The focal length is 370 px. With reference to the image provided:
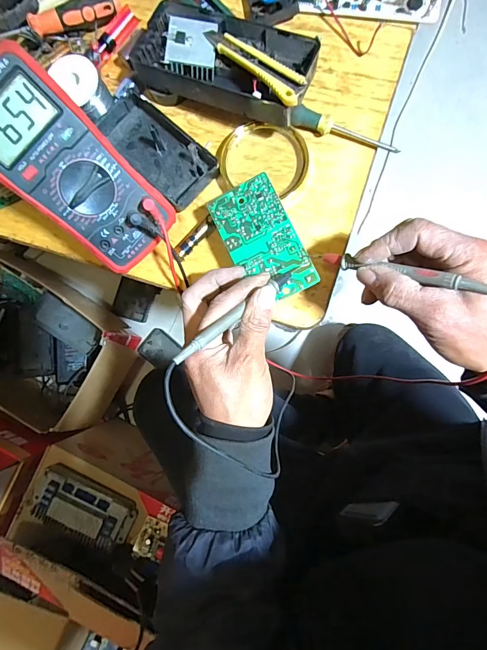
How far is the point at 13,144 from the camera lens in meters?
0.300

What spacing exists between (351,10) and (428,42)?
2.332 ft

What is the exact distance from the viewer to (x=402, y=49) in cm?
37.8

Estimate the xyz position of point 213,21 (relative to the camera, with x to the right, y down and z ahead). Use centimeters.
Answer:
(-2.9, -29.9, 36.4)

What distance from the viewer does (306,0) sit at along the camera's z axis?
0.382 metres

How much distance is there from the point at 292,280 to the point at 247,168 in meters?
0.137

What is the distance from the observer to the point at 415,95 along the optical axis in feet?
2.965

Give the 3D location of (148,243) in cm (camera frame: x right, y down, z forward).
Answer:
(-9.4, -7.9, 36.2)

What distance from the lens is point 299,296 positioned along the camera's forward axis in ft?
1.221

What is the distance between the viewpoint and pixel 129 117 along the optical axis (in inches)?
15.58

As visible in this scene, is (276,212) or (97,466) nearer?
(276,212)

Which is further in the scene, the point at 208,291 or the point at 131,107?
the point at 131,107

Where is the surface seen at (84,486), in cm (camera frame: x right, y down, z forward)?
(-26.9, 27.1, 62.3)

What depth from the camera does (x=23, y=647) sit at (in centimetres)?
61.4

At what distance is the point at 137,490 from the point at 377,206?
817 millimetres

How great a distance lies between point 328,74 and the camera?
15.16 inches

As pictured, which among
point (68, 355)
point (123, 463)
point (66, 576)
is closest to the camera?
point (66, 576)

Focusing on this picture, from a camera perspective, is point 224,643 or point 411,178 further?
point 411,178

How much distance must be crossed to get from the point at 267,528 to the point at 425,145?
0.963m

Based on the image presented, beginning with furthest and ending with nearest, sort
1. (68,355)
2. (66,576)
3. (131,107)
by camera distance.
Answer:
(68,355)
(66,576)
(131,107)

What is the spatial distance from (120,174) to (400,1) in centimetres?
33.1

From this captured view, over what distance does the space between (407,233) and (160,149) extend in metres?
0.270

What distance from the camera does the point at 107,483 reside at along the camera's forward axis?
0.627 metres
